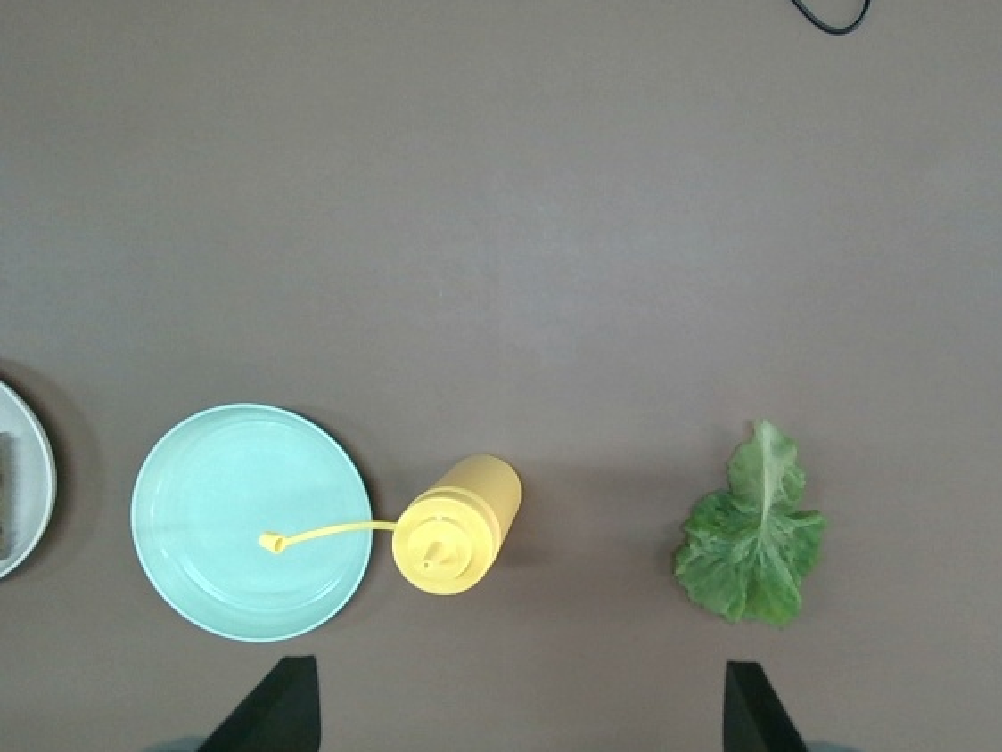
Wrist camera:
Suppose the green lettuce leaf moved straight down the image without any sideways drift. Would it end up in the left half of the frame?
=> no
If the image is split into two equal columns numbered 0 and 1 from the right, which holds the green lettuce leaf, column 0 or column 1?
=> column 0
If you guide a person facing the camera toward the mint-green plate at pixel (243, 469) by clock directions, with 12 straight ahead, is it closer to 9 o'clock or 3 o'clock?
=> 3 o'clock
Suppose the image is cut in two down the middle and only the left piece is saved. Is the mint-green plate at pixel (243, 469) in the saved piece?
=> yes
